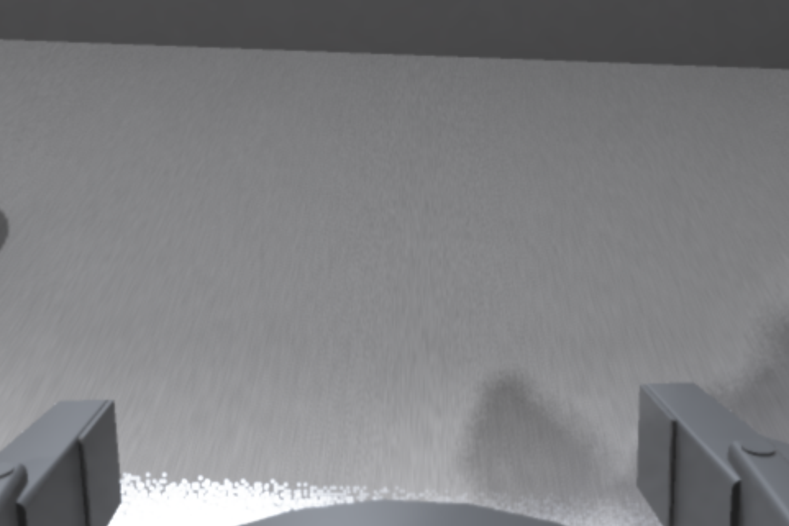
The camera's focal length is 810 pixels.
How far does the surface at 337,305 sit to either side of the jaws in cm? 2.0 cm left, roughly.
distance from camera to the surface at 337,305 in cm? Its depth is about 44.2 cm.
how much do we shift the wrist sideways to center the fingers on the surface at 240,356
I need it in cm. Maybe 6.7 cm left.
